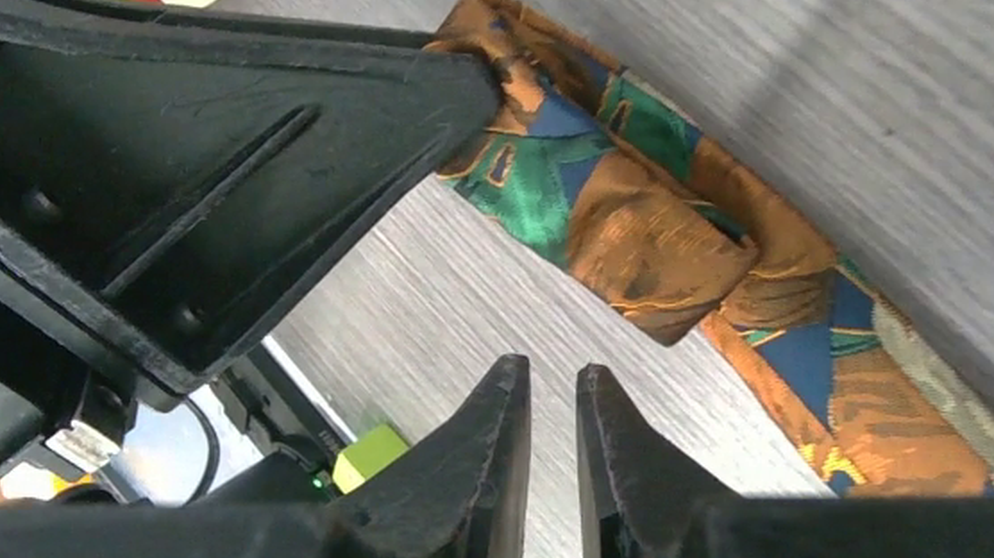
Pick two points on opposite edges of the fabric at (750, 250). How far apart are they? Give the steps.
Physical size ≈ 3.4 cm
Opposite edges: (682, 337), (788, 204)
Size in the image = sqrt((788 - 682)^2 + (337 - 204)^2) = 170 px
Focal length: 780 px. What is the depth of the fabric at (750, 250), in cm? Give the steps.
Distance = focal length * physical size / size in the image = 780 * 3.4 / 170 = 15.6 cm
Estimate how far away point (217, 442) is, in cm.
39.6
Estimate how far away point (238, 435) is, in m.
0.389
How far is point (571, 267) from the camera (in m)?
0.160
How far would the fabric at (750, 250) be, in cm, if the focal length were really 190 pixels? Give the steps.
Distance = focal length * physical size / size in the image = 190 * 3.4 / 170 = 3.8 cm
